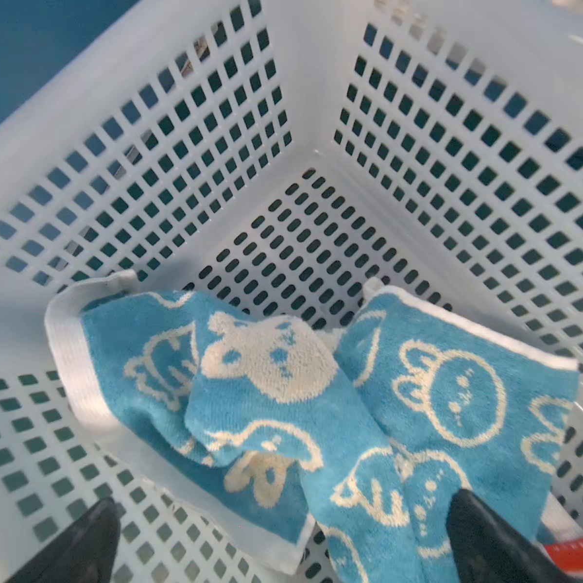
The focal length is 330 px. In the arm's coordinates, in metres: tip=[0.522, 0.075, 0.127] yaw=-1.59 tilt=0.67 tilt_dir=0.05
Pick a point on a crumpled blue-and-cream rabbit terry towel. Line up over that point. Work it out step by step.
Crumpled blue-and-cream rabbit terry towel: pixel (276, 403)
Where the gripper would land: (286, 456)
Gap right in the picture ~ -0.004 m
Gap up in the picture ~ 0.023 m
Picture right, in the arm's axes = (cos(yaw), sin(yaw)) = (cos(-1.59), sin(-1.59)) = (-0.019, -1.000)
Picture up, in the arm's axes = (-sin(yaw), cos(yaw)) = (1.000, -0.019)
Move = gap right * picture right + gap up * picture up = -0.004 * (-0.019, -1.000) + 0.023 * (1.000, -0.019) = (0.023, 0.004) m
Goal = tip + move = (0.522, 0.075) + (0.023, 0.004) = (0.545, 0.079) m
Distance to move = sqrt(0.023**2 + 0.004**2) = 0.023 m
Lined up already (within 0.02 m)? 0.023 >= 0.02, so no
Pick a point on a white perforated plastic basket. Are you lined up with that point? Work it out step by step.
White perforated plastic basket: pixel (478, 151)
Where the gripper would land: (286, 456)
Gap right in the picture ~ 0.096 m
Gap up in the picture ~ 0.136 m
Picture right, in the arm's axes = (cos(yaw), sin(yaw)) = (cos(-1.59), sin(-1.59)) = (-0.019, -1.000)
Picture up, in the arm's axes = (-sin(yaw), cos(yaw)) = (1.000, -0.019)
Move = gap right * picture right + gap up * picture up = 0.096 * (-0.019, -1.000) + 0.136 * (1.000, -0.019) = (0.134, -0.099) m
Goal = tip + move = (0.522, 0.075) + (0.134, -0.099) = (0.656, -0.024) m
Distance to move = sqrt(0.134**2 + (-0.099)**2) = 0.167 m
Lined up (within 0.02 m)? 0.167 >= 0.02, so no
